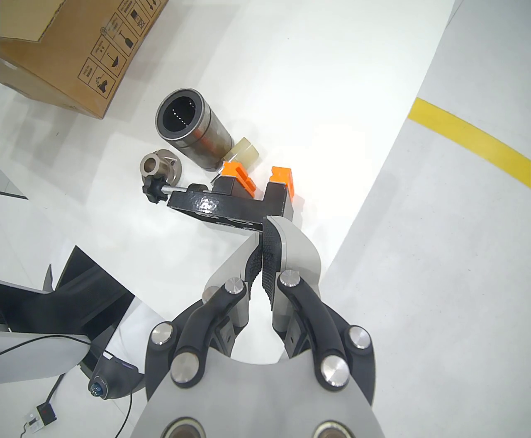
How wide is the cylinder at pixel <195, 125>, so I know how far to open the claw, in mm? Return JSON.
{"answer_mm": 47}
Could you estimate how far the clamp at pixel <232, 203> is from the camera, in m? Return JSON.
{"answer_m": 0.16}
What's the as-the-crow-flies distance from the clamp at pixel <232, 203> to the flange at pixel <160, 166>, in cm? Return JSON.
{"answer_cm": 13}
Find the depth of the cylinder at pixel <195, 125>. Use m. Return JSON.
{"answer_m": 0.17}
